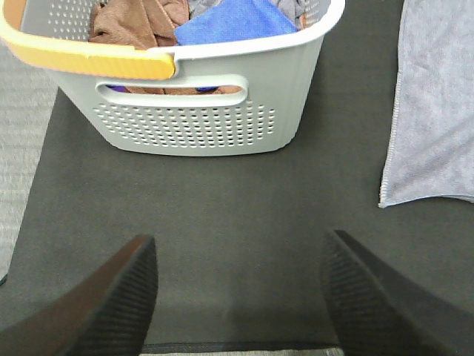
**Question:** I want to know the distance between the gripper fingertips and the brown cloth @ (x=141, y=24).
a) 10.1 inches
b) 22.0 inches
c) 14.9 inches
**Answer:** c) 14.9 inches

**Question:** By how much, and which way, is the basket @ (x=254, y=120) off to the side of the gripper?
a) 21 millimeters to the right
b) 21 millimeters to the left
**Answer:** a) 21 millimeters to the right

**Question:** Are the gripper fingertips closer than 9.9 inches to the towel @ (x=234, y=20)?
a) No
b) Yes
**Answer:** a) No

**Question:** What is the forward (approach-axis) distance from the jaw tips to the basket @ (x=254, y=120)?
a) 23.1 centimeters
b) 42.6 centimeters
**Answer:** a) 23.1 centimeters

